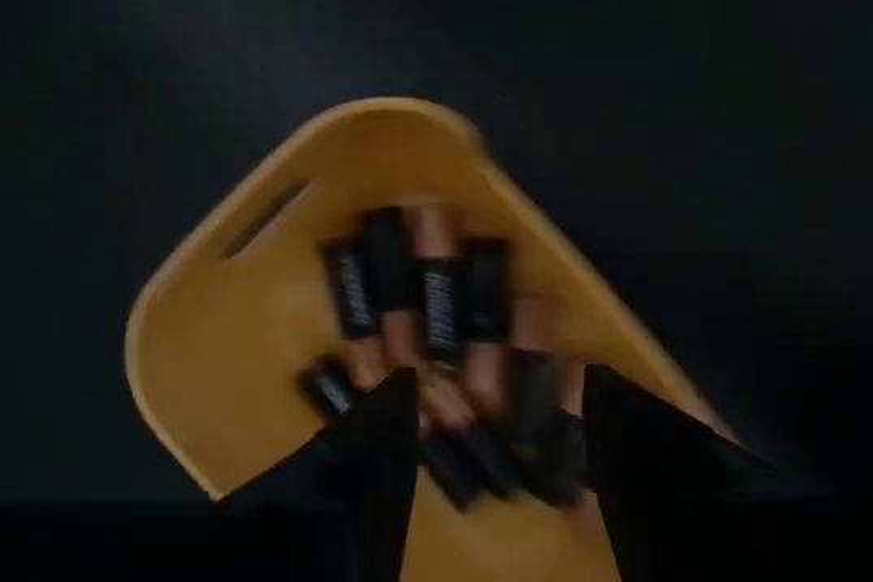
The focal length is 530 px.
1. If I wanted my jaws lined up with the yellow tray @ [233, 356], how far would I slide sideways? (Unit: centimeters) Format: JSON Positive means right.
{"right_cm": -7.2}
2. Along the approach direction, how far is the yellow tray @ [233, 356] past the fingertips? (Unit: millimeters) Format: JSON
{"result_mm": 39}
